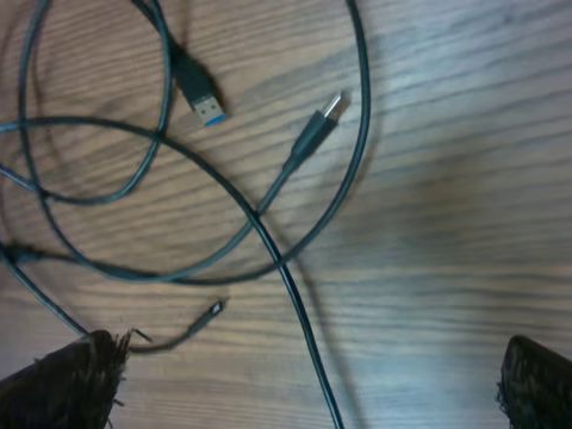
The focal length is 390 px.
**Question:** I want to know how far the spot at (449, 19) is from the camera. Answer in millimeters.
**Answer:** 175

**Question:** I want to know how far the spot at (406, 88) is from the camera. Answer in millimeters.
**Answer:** 188

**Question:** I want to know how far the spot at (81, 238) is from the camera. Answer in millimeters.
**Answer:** 281

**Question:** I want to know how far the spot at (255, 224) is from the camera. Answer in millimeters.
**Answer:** 224

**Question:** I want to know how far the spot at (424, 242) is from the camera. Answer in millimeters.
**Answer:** 201

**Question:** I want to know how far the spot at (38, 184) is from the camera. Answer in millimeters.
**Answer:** 283

